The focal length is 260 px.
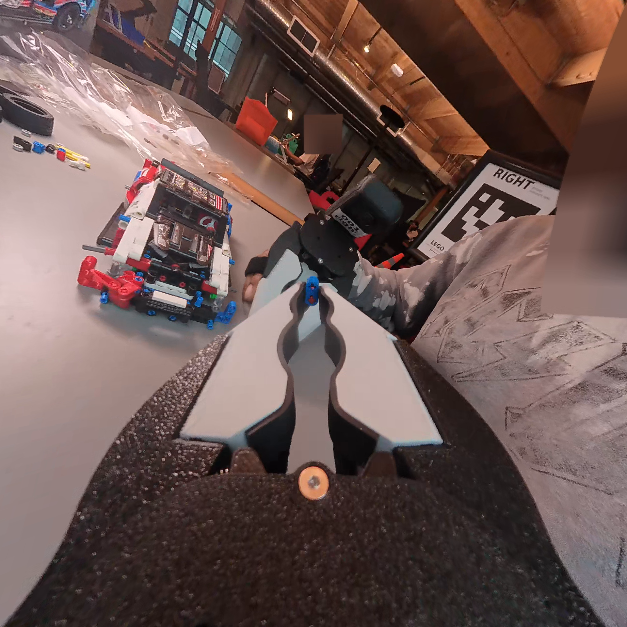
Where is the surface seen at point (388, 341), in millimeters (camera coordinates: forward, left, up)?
(95, -27, -10)

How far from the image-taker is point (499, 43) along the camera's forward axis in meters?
2.979

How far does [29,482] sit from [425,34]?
4667 mm

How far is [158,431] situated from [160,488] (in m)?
0.014

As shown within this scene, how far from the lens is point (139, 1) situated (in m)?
2.334

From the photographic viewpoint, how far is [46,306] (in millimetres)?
174

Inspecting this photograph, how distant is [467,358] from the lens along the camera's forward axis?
0.863ft

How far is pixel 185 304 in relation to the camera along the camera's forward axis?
21.3 cm

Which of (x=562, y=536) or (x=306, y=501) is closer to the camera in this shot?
(x=306, y=501)

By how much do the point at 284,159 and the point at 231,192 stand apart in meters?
2.676

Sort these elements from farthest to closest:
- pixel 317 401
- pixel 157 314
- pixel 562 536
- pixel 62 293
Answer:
pixel 317 401, pixel 157 314, pixel 62 293, pixel 562 536

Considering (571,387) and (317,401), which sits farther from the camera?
(317,401)

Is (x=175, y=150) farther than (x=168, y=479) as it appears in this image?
Yes

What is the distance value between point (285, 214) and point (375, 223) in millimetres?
534

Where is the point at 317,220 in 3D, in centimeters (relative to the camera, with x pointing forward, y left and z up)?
(27.9, -0.4, 9.9)

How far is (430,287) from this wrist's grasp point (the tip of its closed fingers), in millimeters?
354

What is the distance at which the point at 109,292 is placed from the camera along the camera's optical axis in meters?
0.197

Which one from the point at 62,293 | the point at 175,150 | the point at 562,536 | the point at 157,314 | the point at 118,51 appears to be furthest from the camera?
the point at 118,51

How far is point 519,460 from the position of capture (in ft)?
0.635

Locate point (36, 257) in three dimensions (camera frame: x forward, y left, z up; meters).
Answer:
(0.197, 0.207, 0.042)

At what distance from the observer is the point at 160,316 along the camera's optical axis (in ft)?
0.734

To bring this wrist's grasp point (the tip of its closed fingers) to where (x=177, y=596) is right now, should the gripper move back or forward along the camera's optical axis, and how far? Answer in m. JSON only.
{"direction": "back", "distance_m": 0.114}

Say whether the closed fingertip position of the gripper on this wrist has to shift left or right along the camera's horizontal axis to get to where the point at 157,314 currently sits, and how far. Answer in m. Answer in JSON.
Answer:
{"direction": "left", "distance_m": 0.133}

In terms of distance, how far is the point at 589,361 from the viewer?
19.2cm

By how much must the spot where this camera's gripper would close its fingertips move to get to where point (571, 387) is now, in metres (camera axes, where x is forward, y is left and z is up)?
(0.039, -0.188, -0.069)

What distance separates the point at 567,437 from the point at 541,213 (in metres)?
0.611

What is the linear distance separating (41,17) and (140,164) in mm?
260
